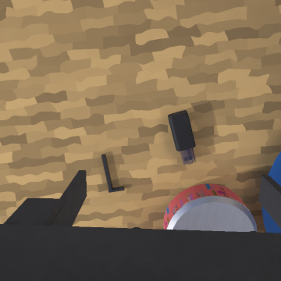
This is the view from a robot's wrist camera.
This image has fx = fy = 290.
Measured from the camera, the hex key at (108, 176) is 28.4 centimeters away.
The plug at (183, 135) lies at roughly 26.4 centimeters from the camera.
In camera coordinates, the can at (208, 210) has a depth of 26.0 centimeters.
The camera depth at point (139, 199) is 29.5 centimeters.
